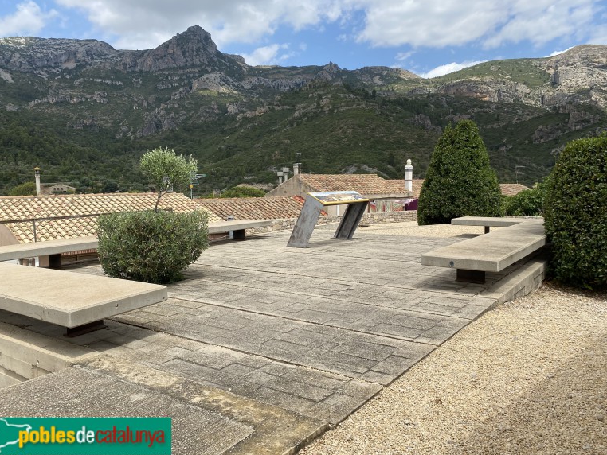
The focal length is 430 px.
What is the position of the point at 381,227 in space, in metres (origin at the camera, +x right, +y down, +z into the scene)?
(2.81, -0.02, 15.70)

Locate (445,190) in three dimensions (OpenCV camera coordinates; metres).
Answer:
(4.40, -1.15, 13.45)

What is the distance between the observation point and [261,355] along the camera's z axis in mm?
3437

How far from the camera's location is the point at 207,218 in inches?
268

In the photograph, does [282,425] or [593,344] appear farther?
[593,344]

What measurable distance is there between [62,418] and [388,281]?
4.51 meters

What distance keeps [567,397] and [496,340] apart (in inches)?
41.7

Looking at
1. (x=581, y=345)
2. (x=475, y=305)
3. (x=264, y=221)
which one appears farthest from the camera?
(x=264, y=221)

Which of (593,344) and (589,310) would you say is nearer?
(593,344)

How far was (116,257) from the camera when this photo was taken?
5696 mm

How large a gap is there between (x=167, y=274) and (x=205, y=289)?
0.72 metres

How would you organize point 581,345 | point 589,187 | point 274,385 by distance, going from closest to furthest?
point 274,385, point 581,345, point 589,187

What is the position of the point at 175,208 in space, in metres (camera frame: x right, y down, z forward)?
(-5.02, -0.74, 16.98)

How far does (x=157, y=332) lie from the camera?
13.1 ft

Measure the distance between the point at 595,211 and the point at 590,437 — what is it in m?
4.22

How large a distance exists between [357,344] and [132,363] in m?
1.78

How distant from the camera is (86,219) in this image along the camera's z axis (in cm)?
1394

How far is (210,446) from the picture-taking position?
83.6 inches

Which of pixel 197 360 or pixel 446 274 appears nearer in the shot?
pixel 197 360

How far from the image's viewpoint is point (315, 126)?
66.7 m

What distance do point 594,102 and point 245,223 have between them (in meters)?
89.9

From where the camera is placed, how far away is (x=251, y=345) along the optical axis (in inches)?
143

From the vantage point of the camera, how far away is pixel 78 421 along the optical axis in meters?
2.35
